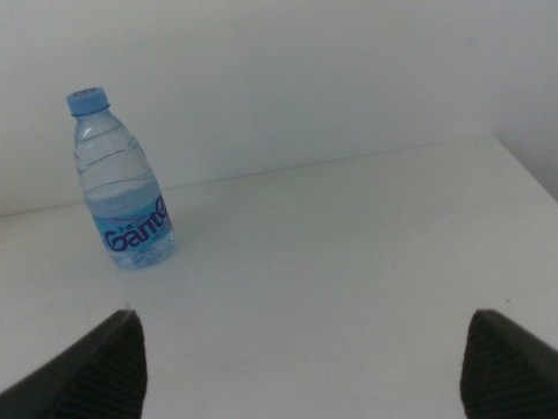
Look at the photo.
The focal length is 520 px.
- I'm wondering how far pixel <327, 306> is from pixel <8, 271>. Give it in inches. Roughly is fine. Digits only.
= 14
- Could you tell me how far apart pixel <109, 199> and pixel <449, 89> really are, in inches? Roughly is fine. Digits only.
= 16
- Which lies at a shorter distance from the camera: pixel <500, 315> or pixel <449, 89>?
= pixel <500, 315>
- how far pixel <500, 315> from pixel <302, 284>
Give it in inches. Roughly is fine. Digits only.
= 13
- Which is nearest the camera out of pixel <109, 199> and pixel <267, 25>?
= pixel <109, 199>
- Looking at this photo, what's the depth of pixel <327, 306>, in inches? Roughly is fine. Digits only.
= 16
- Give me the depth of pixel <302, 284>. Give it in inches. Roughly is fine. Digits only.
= 17
